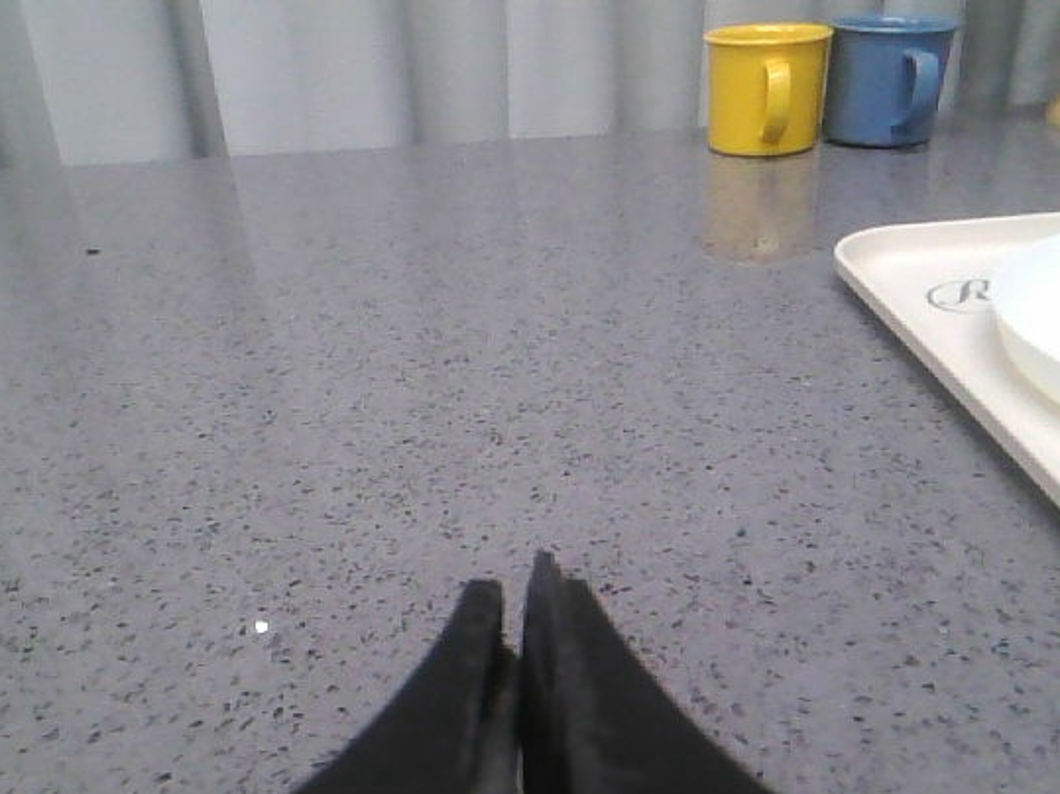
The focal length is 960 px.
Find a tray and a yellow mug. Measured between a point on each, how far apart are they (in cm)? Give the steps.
Tray: pixel (919, 274), depth ≈ 39.9 cm
Yellow mug: pixel (767, 67), depth ≈ 56.2 cm
Gap in the image plane ≈ 14.7 cm
Depth gap = 56.2 - 39.9 = 16.3 cm
Straight-line distance = √(gap in the image plane² + depth gap²) = √(14.7² + 16.3²) = 21.9 cm
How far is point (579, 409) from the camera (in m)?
0.31
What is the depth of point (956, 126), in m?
0.65
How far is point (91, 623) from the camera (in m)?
0.23
